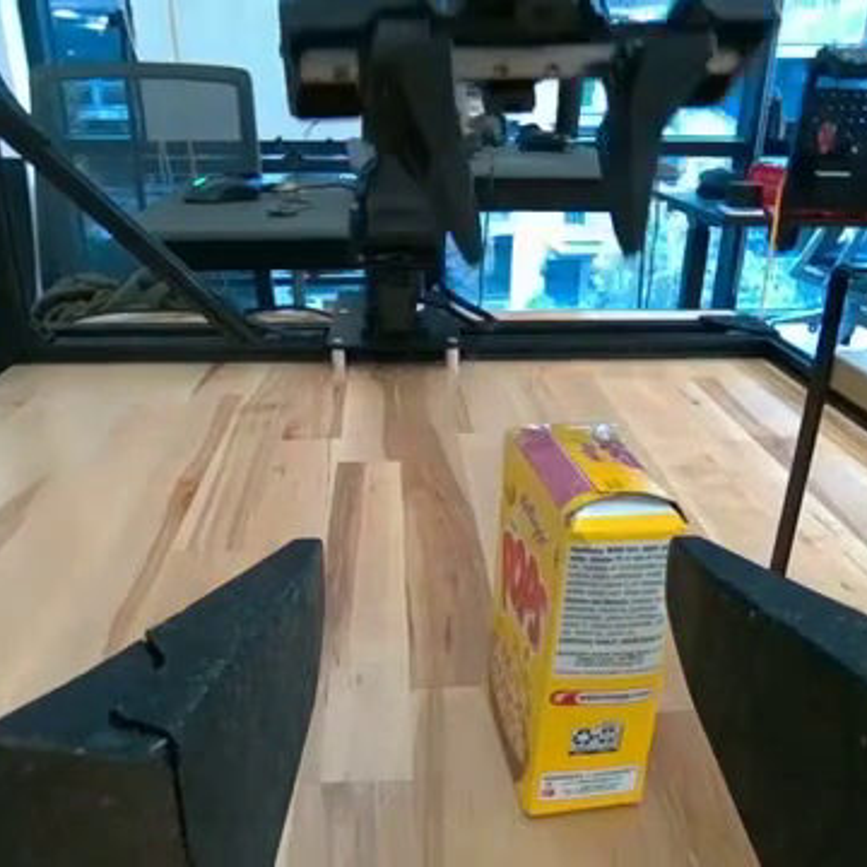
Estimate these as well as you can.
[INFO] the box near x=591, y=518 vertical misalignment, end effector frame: 0.049 metres down
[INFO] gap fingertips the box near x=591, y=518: 0.127 metres
